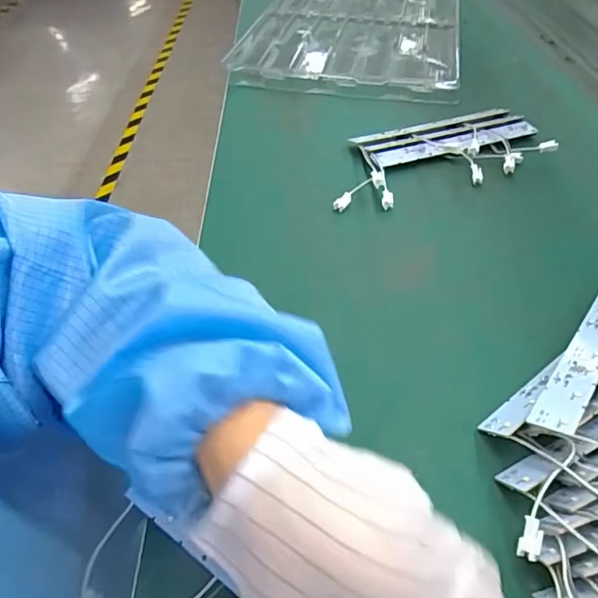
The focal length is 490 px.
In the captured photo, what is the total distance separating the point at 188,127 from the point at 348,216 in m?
1.719

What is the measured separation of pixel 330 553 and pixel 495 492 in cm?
13.7

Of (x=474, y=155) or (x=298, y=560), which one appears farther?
(x=474, y=155)

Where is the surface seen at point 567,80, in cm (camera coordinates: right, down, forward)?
(35.5, -28.9, 59.7)

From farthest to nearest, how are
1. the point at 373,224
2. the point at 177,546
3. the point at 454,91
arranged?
the point at 454,91, the point at 373,224, the point at 177,546

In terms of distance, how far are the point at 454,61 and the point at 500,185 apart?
287 millimetres

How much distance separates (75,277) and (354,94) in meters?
0.442

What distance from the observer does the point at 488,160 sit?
48.3cm

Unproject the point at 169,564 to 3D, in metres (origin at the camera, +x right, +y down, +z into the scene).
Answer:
(-0.064, 0.134, 0.263)

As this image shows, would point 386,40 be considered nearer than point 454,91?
No

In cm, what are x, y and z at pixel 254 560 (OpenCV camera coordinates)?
(-1.6, 9.6, 18.8)

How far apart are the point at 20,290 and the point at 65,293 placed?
0.025 meters

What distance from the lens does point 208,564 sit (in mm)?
258

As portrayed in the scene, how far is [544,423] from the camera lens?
263 mm

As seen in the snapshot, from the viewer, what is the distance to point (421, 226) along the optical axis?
0.448m

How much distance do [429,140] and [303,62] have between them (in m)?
0.256

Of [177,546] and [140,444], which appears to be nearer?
[140,444]

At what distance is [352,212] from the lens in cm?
44.6

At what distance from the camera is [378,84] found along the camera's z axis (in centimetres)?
59.3

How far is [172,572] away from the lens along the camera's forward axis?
0.853ft

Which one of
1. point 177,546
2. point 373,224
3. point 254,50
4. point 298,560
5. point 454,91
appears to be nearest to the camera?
point 298,560

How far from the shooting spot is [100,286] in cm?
27.5

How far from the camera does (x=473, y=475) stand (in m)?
0.285
